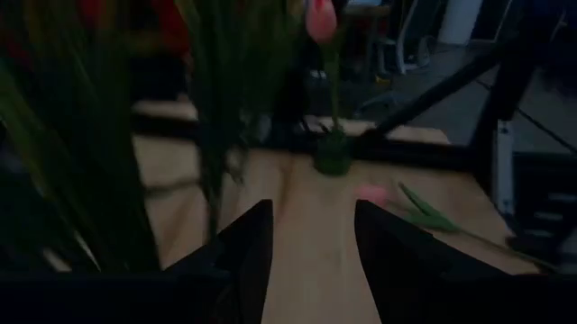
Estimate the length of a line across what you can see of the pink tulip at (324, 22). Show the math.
Actual size ≈ 2.9 cm
Endpoints: (306, 22), (336, 22)
Size in the image = 336 - 306 = 30 px
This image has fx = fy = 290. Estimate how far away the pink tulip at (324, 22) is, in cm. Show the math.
Distance = focal length × actual size / size in the image = 290 × 2.9 / 30 = 28.0 cm
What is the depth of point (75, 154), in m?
0.124
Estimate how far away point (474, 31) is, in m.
5.104
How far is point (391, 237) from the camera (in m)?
0.076
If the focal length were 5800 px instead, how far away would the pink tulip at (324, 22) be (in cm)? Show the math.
Distance = focal length × actual size / size in the image = 5800 × 2.9 / 30 = 560.7 cm
